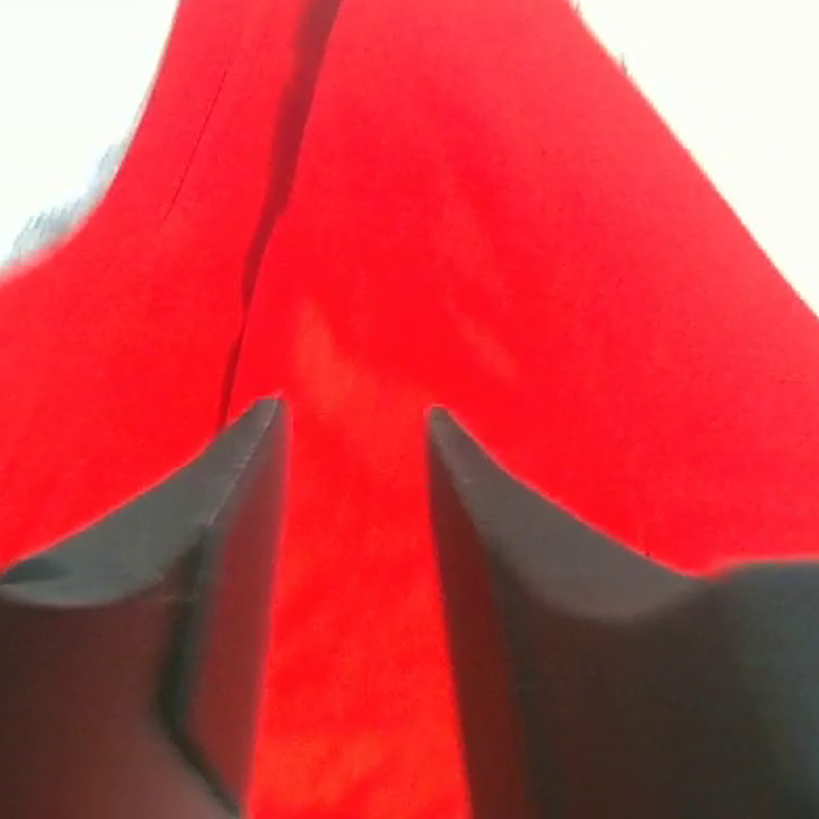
Operator: What left-right shift would put the TCP in line with the red cloth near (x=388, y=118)? Roughly is fine.
Robot: 1 centimeter to the right
Operator: find the forward offset of the red cloth from the fingertips along the tool axis
Roughly is fine.
Robot: roughly 9 centimeters
